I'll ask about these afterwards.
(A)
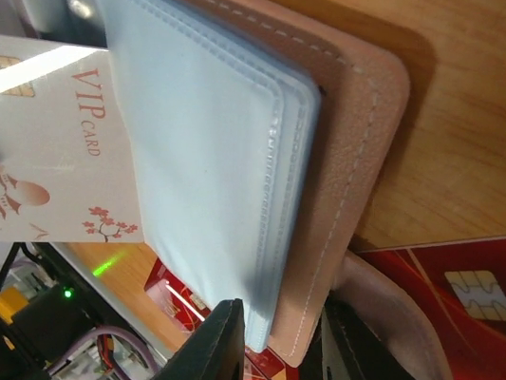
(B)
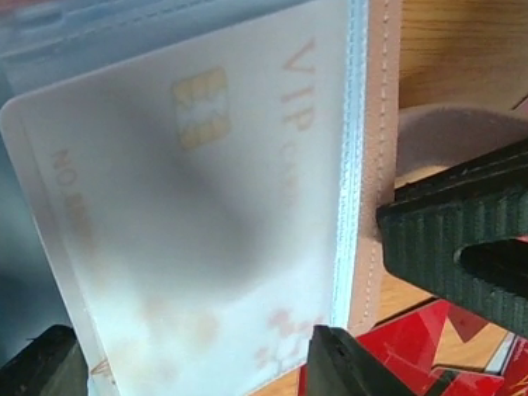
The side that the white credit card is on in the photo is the left.
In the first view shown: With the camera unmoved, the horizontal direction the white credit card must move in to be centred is right.
